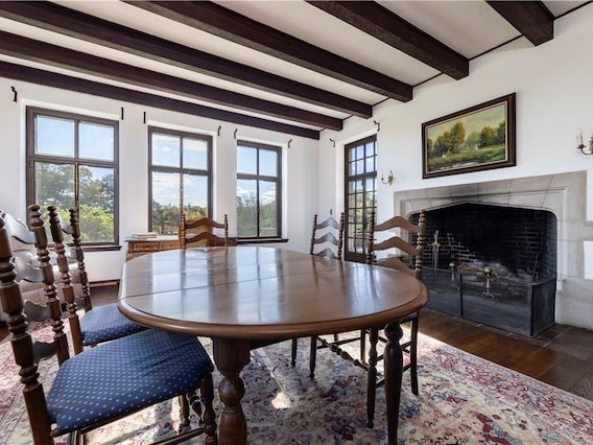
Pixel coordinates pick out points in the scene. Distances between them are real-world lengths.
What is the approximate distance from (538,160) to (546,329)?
1.54 m

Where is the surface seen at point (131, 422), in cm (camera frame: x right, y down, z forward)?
(-80, 97, 140)

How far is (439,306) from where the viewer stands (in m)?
3.08

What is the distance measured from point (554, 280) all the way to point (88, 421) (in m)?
3.41

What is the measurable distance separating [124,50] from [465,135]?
361cm

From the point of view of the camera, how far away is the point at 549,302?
251 centimetres

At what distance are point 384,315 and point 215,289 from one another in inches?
23.2

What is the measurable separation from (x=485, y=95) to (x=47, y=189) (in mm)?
5415

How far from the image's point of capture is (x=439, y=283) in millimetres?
3239

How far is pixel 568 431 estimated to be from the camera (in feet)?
4.17

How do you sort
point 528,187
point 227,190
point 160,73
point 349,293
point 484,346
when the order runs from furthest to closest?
point 227,190, point 160,73, point 528,187, point 484,346, point 349,293

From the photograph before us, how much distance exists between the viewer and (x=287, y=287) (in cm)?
106

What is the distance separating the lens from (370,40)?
9.35 feet

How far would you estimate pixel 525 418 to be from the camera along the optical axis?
4.50ft

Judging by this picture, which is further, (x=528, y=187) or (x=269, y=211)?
(x=269, y=211)

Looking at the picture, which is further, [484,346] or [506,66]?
[506,66]

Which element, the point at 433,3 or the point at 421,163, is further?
the point at 421,163

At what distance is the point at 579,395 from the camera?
153cm

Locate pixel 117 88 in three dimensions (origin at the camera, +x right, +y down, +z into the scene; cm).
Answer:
(-239, -180, 388)

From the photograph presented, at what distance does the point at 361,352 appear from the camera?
5.96ft

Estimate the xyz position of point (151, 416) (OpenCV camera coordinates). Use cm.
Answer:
(-72, 97, 145)

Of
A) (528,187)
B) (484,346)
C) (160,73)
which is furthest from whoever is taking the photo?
(160,73)

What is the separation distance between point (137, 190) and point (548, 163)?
4.91m
